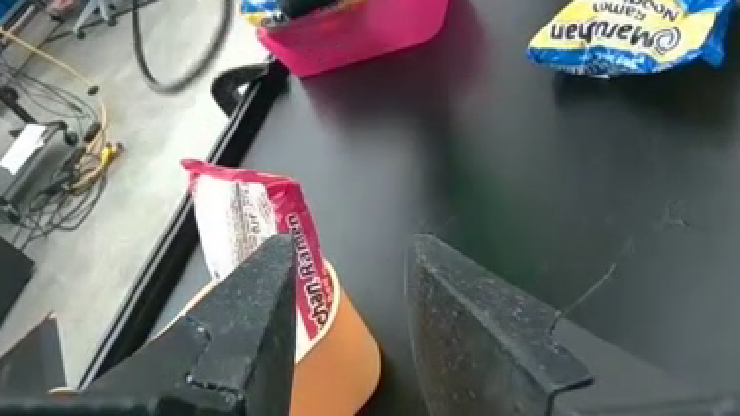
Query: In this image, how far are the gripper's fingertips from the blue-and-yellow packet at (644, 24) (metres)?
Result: 0.360 m
